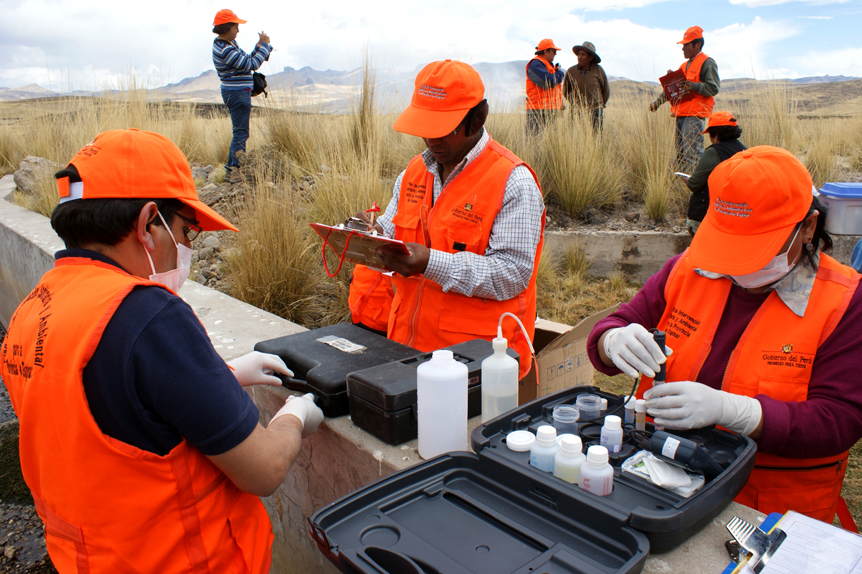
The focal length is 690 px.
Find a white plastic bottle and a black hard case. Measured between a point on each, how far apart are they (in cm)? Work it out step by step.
White plastic bottle: at (441, 404), depth ≈ 106.1 cm
Black hard case: at (631, 488), depth ≈ 91.5 cm
Gap in the image plane ≈ 26.4 cm
Depth gap = 106.1 - 91.5 = 14.6 cm
Straight-line distance = √(gap in the image plane² + depth gap²) = √(26.4² + 14.6²) = 30.2 cm
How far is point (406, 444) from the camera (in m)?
1.199
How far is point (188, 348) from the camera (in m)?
0.871
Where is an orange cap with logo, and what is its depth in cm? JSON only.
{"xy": [136, 172], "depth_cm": 95.7}
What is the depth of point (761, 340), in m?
1.166
